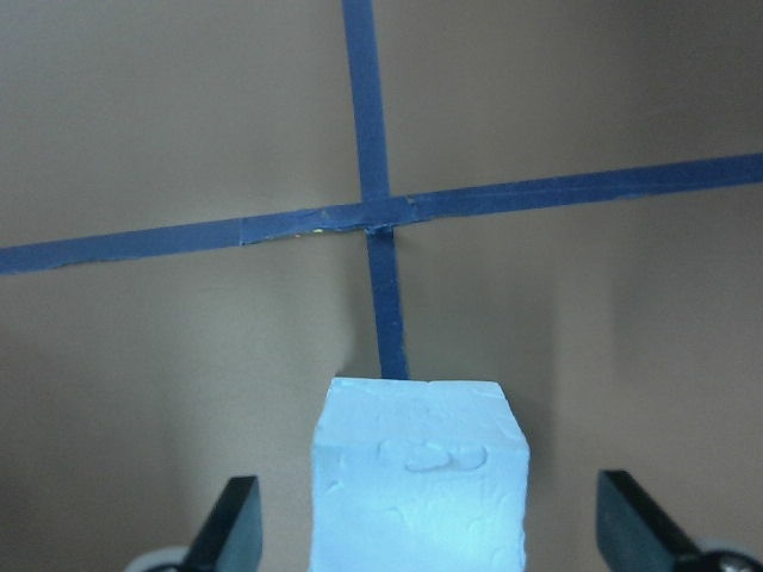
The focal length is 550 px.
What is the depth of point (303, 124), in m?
0.192
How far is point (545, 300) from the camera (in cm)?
19.5
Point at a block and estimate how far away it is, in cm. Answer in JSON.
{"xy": [420, 461], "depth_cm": 14.3}
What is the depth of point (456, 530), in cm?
14.6
